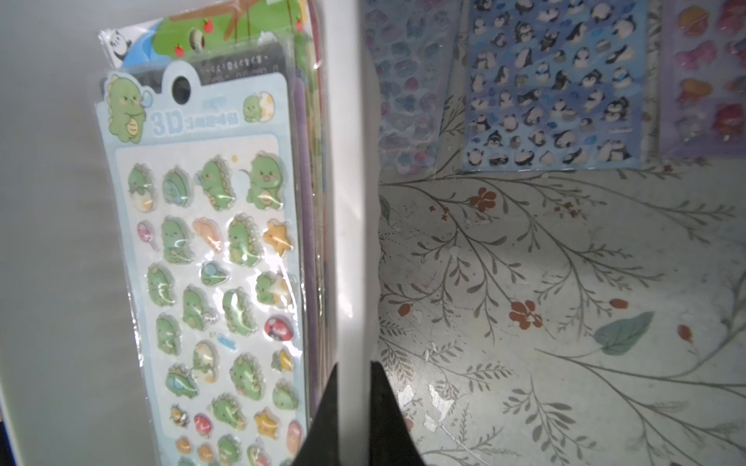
(1) Which horizontal and vertical shift centers the end effector on the green dinosaur sticker sheet located at (200, 151) in millimetres?
Solution: left 79 mm and up 62 mm
(2) Distance of the green dinosaur sticker sheet located at (200, 151) from the lens in millimetres?
Solution: 128 mm
